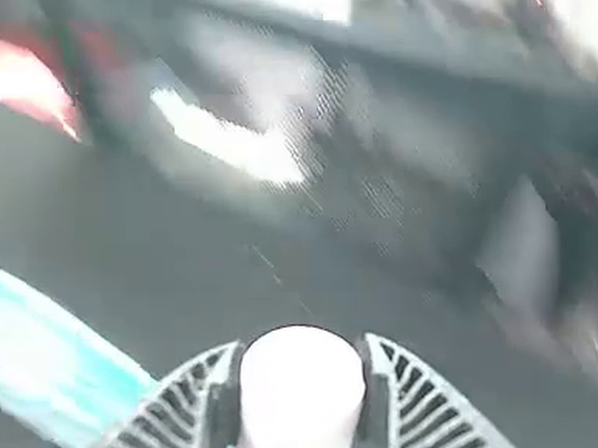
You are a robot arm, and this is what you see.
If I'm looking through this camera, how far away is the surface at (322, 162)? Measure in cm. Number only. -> 62.4
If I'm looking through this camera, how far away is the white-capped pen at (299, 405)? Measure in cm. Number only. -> 11.7
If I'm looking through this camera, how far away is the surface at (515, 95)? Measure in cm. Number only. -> 51.3
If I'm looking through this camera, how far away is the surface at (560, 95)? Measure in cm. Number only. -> 50.5
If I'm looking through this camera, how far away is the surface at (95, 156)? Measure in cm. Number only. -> 62.6
